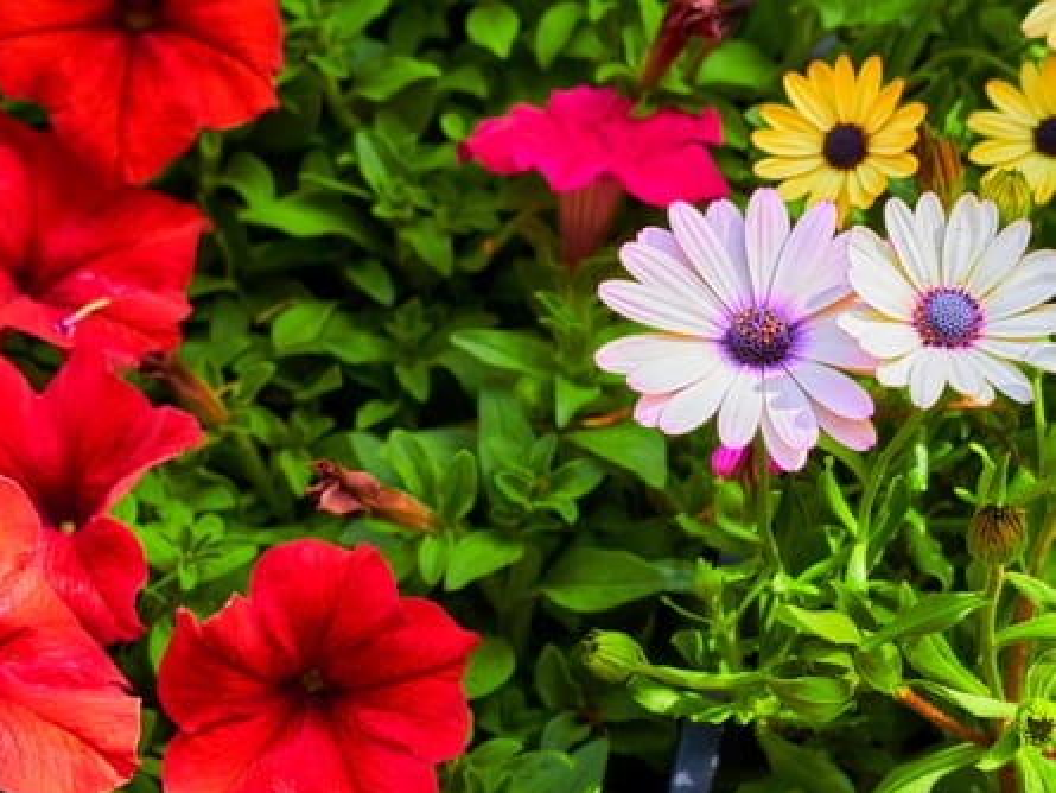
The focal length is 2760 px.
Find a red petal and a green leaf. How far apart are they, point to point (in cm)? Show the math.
Red petal: at (321, 601), depth: about 61.8 cm
Green leaf: at (613, 580), depth: about 66.8 cm
Offset across the image: about 6.9 cm
Depth offset = 66.8 - 61.8 = 5.0 cm
Straight-line distance = sqrt(offset across the image^2 + depth offset^2) = sqrt(6.9^2 + 5.0^2) = 8.5 cm
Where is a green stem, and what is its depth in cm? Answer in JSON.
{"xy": [869, 499], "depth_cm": 59.0}
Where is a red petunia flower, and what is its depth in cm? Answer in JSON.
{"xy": [46, 252], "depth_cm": 70.8}
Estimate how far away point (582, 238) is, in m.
0.724
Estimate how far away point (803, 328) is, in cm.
57.1
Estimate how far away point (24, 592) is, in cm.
62.0
